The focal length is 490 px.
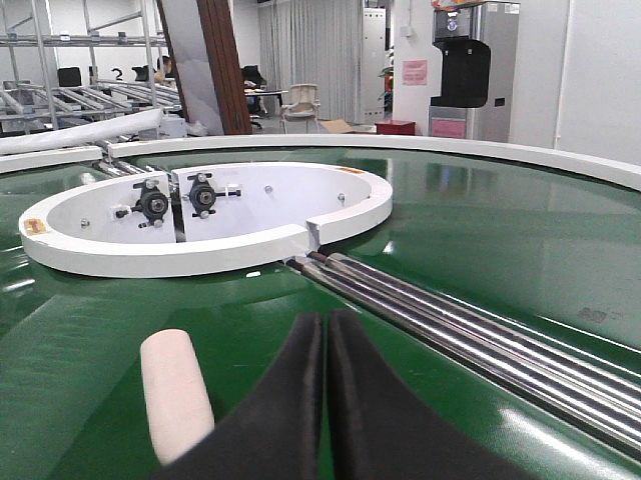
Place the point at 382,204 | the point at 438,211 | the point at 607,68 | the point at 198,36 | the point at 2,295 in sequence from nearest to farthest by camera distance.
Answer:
the point at 2,295 < the point at 382,204 < the point at 438,211 < the point at 198,36 < the point at 607,68

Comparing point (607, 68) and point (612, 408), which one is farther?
point (607, 68)

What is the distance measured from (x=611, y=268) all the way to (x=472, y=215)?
26.9 cm

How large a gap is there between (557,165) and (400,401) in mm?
1269

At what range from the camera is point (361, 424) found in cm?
7.2

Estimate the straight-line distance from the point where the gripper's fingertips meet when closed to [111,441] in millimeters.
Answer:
316

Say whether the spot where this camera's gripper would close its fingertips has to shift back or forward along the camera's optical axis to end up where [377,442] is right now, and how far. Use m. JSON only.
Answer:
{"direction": "back", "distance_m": 0.054}

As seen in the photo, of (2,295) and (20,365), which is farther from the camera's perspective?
(2,295)

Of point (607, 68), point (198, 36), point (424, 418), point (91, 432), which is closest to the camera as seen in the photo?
point (424, 418)

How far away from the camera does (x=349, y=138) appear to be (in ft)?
5.447

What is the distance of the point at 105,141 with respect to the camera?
195.3 centimetres

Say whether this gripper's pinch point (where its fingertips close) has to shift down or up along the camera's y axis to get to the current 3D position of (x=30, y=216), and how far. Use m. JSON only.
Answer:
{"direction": "up", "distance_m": 0.042}

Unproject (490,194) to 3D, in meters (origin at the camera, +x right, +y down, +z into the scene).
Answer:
(0.340, -0.060, 1.008)

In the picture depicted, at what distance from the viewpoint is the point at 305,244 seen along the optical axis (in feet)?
2.270

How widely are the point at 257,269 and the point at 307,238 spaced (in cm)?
8.4

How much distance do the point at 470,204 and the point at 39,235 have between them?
72.1cm

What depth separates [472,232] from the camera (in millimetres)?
787

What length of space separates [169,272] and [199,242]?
5.5cm

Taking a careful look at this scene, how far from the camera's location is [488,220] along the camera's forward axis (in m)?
0.847

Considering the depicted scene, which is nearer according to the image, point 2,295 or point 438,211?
point 2,295

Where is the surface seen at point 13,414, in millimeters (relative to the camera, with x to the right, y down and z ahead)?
(-244, 151, 396)

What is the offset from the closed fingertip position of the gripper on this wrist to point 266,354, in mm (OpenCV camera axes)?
(-51, 93, 346)

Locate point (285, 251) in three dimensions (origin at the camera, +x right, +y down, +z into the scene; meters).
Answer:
(-0.048, 0.037, 0.674)

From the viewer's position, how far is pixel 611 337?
0.482 m

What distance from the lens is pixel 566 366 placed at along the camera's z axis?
0.436 meters

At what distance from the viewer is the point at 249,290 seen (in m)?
0.601

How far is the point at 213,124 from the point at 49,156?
0.885 m
